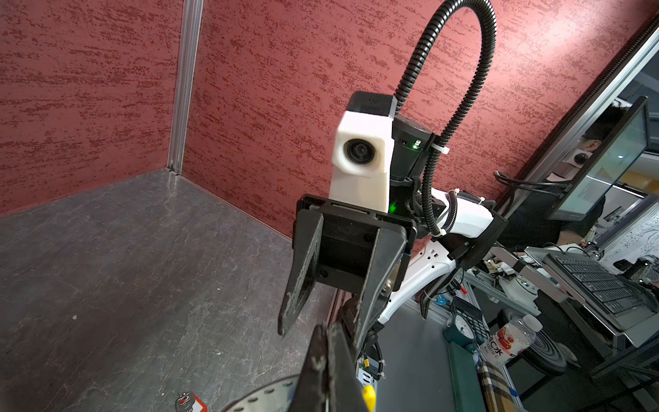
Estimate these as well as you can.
The longest side of the bottle is approximately 6.9 inches.
The bottle is at a depth of 25.5 inches.
